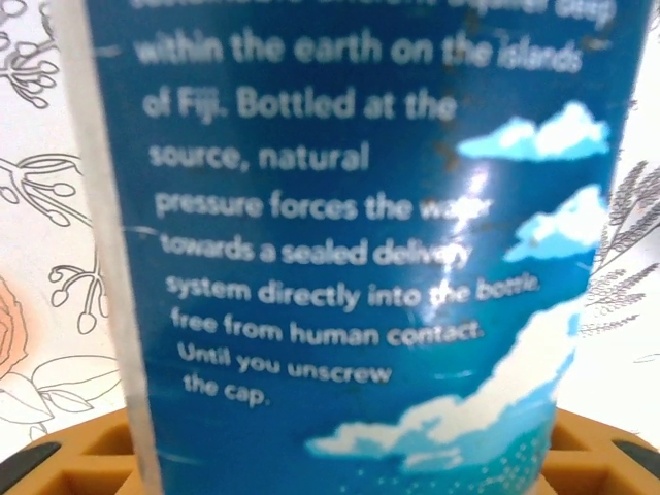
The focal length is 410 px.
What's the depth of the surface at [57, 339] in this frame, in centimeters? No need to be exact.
10 cm
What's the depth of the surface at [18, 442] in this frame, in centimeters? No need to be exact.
11 cm
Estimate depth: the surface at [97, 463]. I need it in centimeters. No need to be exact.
6 cm
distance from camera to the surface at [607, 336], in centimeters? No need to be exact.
10 cm
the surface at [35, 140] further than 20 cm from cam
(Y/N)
N
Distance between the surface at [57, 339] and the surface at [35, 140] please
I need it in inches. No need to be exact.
2 in
